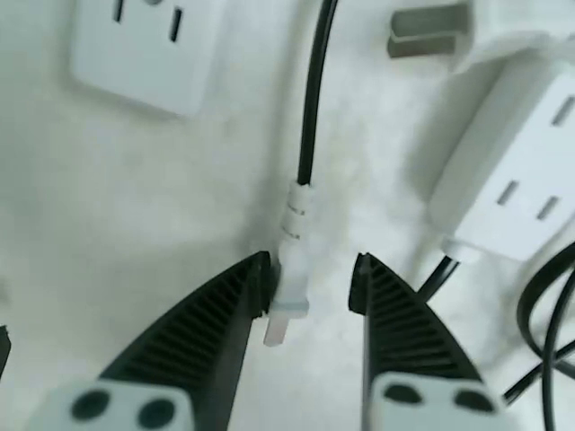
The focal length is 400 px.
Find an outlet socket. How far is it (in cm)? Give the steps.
Position in the image: (148, 48)
Edge pixels: (70, 58), (212, 58)
Size in pixels = 212 − 70 = 142 px
Actual size ≈ 3.5 cm
Depth = focal length × actual size ÷ size in pixels = 400 × 3.5 ÷ 142 = 9.9 cm
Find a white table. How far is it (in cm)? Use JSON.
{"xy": [135, 224], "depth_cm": 13.0}
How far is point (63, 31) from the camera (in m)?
0.104
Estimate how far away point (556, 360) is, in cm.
14.0
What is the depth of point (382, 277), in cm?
11.3
